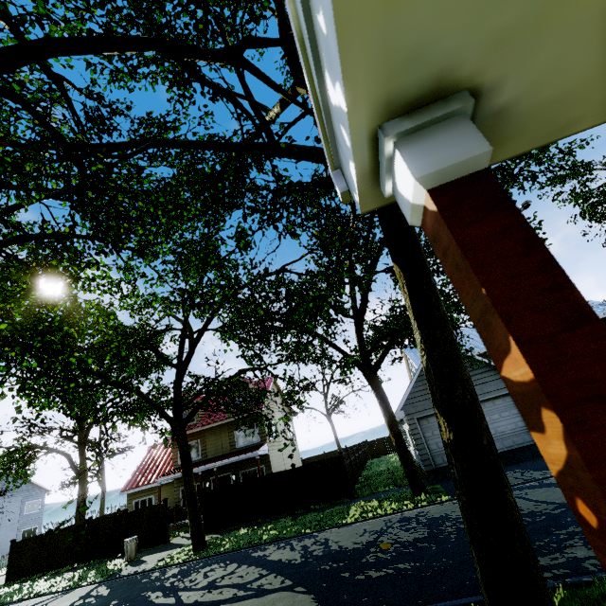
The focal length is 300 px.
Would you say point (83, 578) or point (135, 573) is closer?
point (135, 573)

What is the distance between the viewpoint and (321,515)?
44.8 ft

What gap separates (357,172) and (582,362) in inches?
24.6

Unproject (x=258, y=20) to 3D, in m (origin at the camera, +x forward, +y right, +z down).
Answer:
(6.76, -0.98, -6.30)

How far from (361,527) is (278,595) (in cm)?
454

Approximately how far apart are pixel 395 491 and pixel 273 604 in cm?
856

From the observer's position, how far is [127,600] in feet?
31.8

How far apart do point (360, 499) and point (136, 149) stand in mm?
17078

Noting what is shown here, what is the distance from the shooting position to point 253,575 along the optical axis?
8.91 m

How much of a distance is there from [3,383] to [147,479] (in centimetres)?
2160

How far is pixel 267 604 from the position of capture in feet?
22.5

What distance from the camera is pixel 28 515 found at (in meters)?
39.3

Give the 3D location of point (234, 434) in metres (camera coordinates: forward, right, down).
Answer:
(23.61, -5.35, 10.22)

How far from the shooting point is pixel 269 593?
24.3ft

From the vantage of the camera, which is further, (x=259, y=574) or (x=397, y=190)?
(x=259, y=574)

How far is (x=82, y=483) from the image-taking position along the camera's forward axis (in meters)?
23.2

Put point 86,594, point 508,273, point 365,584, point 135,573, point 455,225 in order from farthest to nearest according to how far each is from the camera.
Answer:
point 135,573 > point 86,594 > point 365,584 > point 455,225 > point 508,273

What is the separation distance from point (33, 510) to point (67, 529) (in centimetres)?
3215

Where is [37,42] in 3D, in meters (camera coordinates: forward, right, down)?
(3.21, -2.82, -2.77)

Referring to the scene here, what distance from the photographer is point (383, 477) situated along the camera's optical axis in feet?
58.9

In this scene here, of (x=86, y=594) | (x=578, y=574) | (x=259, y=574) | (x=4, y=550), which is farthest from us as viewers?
(x=4, y=550)

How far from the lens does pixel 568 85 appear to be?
0.73 m

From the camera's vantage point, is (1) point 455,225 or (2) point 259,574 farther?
(2) point 259,574
